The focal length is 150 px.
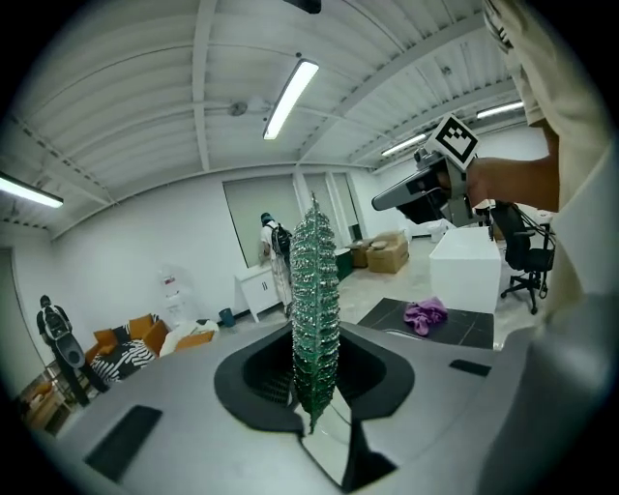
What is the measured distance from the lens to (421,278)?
2007 mm

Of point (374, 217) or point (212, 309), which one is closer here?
point (212, 309)

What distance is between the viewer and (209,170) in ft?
6.672

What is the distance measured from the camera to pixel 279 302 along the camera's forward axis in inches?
91.41

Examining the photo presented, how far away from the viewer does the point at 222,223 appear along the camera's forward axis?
2354mm

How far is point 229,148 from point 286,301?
2659 millimetres

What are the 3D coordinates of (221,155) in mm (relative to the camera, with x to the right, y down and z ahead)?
(-1533, -1634, 2042)

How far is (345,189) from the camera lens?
4020 millimetres

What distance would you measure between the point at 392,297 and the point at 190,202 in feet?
11.630

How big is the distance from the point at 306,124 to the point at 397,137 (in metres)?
2.018

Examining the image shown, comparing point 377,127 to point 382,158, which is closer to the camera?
point 377,127

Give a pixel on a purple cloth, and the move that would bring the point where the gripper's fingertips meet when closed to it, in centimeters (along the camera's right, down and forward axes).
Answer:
(425,314), offset (41.7, 18.7, 32.2)

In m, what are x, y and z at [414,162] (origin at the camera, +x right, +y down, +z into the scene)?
(3.056, -2.543, 3.378)

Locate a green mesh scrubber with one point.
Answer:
(314,310)

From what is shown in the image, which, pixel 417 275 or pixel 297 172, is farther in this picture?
pixel 297 172

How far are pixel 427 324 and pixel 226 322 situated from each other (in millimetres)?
2653

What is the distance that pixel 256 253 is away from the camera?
106.84 inches

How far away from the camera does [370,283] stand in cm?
242.8

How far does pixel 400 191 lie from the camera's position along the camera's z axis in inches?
7.39
